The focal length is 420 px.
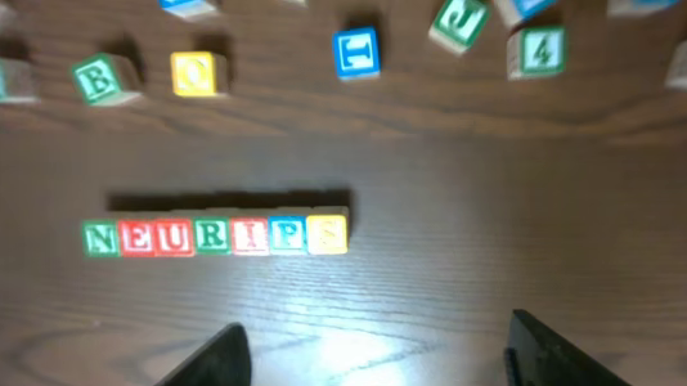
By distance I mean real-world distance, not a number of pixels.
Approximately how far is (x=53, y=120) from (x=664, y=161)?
0.496 metres

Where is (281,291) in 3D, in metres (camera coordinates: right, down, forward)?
(-0.054, 0.086, 0.368)

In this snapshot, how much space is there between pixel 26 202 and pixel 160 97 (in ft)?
0.515

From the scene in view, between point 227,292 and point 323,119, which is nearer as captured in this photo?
point 323,119

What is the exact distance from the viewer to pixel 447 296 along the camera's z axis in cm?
35.3

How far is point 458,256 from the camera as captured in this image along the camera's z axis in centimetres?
34.5

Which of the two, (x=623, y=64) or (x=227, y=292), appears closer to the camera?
(x=623, y=64)

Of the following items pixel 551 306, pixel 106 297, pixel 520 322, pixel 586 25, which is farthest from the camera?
pixel 106 297

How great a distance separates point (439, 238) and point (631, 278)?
0.165 meters

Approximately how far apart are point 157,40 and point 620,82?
359 mm

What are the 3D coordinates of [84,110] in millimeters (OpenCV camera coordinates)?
(-212, -68, 353)

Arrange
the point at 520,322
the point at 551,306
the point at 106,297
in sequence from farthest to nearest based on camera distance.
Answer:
the point at 106,297 > the point at 551,306 > the point at 520,322

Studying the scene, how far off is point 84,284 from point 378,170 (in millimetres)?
286

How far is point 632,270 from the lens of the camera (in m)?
0.332

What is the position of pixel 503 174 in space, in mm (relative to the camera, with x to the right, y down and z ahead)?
(129, -15, 328)

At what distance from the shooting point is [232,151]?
347 millimetres

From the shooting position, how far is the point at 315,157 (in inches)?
13.42

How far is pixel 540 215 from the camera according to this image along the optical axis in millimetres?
331

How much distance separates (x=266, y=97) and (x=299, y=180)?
71 millimetres

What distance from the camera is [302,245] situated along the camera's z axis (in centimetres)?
32.6

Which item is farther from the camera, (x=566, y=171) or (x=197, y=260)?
(x=197, y=260)

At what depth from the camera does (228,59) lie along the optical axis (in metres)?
0.333

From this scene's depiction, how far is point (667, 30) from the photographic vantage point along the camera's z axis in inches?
11.60
